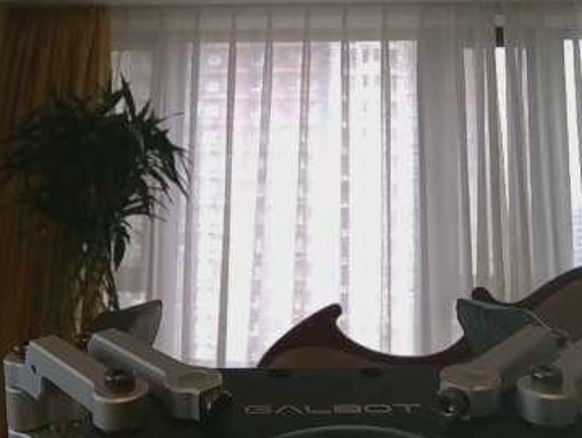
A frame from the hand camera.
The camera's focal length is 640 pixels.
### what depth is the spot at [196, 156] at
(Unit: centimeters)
312 cm

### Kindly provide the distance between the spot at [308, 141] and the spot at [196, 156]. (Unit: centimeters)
55 cm

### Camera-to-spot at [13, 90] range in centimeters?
303 cm

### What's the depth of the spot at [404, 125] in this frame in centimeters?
306 cm

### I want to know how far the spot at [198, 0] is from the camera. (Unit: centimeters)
298 cm

